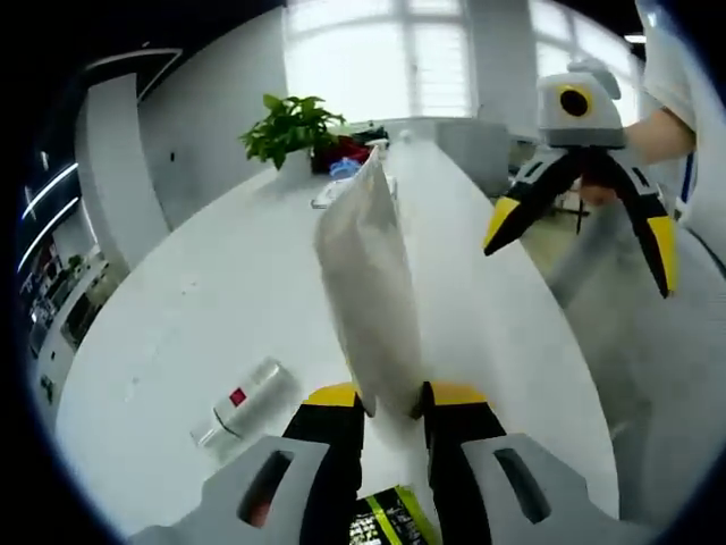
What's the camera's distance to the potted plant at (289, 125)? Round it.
68 centimetres
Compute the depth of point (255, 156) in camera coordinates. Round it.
70 centimetres
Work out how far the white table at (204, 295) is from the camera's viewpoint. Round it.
33 centimetres
